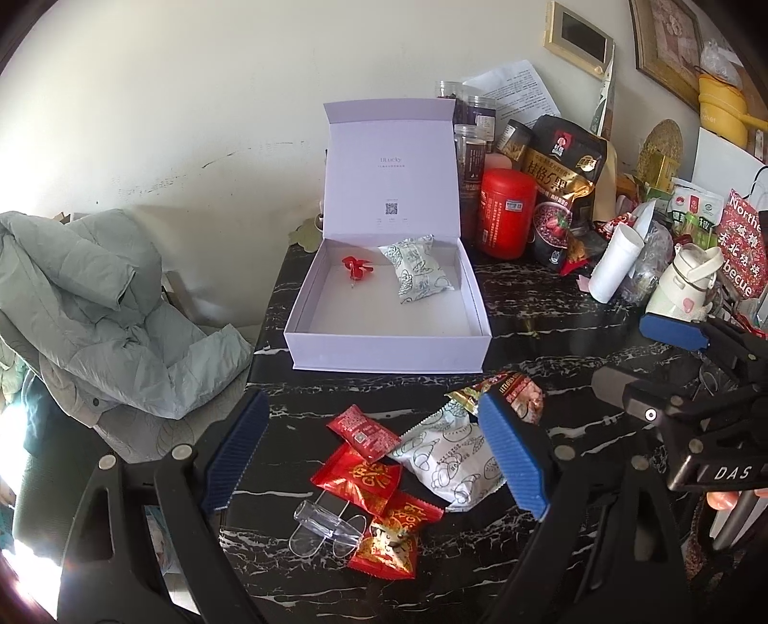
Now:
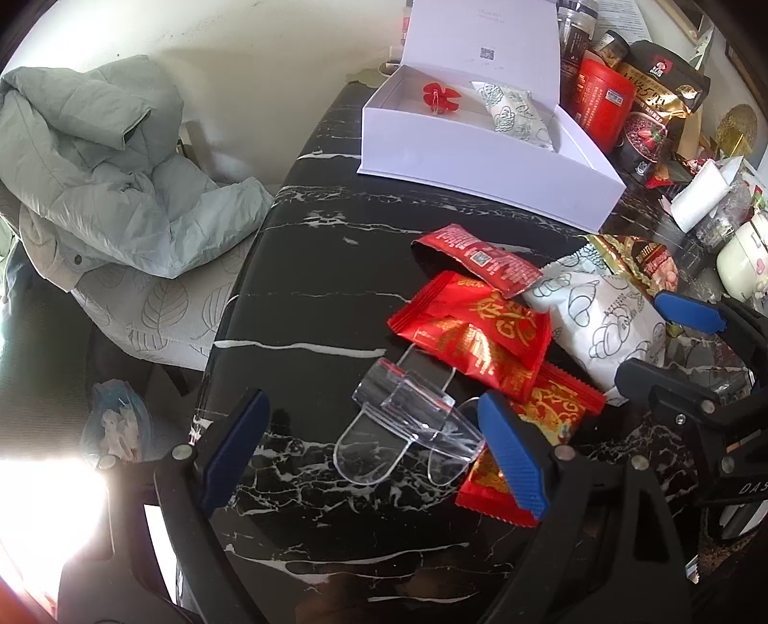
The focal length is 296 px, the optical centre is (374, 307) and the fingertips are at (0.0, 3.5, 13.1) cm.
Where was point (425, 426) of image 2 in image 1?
[330, 530]
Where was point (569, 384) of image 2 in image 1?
[417, 504]
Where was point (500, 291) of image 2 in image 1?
[367, 459]
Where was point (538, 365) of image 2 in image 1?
[390, 498]
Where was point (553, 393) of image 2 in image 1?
[401, 511]
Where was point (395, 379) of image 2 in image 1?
[311, 510]
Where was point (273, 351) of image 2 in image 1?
[256, 496]
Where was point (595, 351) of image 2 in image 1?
[434, 484]
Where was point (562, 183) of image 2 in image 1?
[434, 352]
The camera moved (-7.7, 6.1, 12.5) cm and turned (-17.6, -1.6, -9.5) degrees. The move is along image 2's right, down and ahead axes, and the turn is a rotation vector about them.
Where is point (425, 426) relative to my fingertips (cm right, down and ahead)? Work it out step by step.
In image 1: (330, 530)
Lens distortion: too large to triangulate
Estimated depth: about 11.6 cm
Right of the camera: about 2.1 cm
Down from the camera: about 5.0 cm
Offset = (right, down, depth) - fingertips = (2.1, 5.0, 11.6) - (0.0, 3.5, 13.1) = (2.1, 1.5, -1.5) cm
Is that point where the fingertips would close? maybe
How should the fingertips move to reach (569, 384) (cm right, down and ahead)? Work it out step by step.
In image 1: (417, 504)
Lens distortion: too large to triangulate
Estimated depth: about 11.9 cm
Right of the camera: about 9.6 cm
Down from the camera: about 3.8 cm
Offset = (right, down, depth) - fingertips = (9.6, 3.8, 11.9) - (0.0, 3.5, 13.1) = (9.6, 0.3, -1.2) cm
Is that point where the fingertips would close? no
